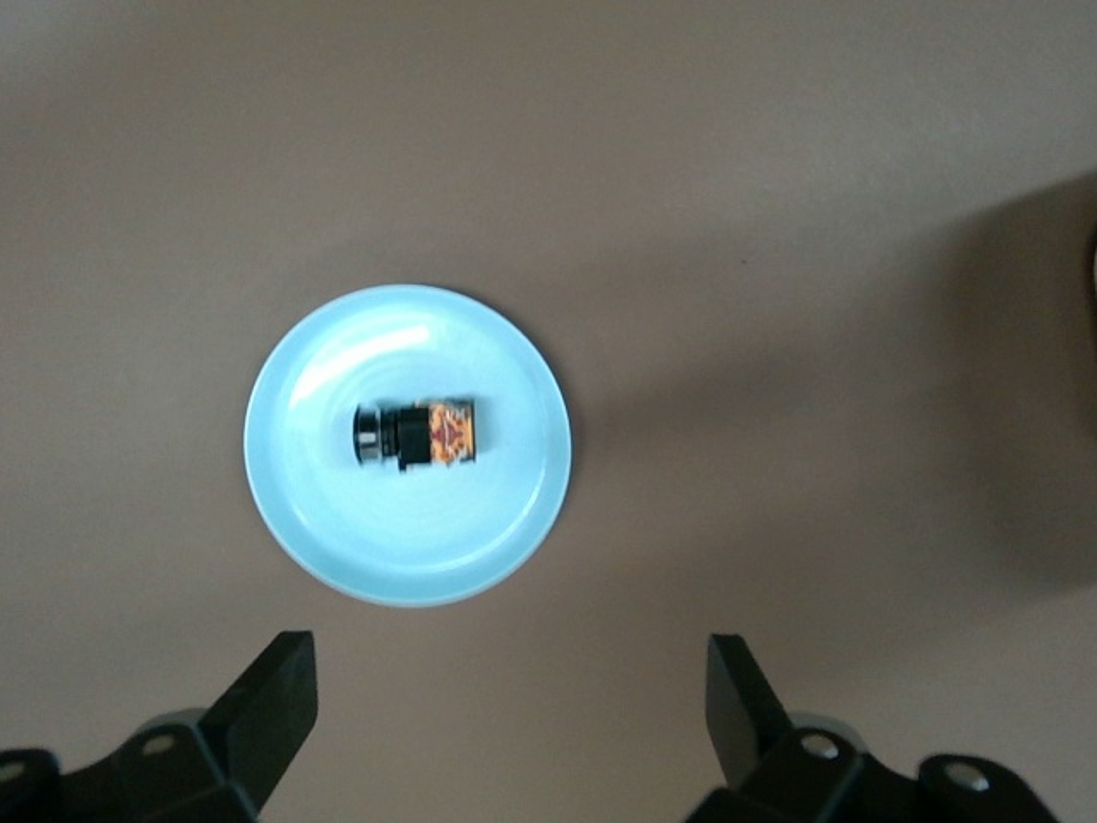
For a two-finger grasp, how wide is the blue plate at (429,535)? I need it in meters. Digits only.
0.185
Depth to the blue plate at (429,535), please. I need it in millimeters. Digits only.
401
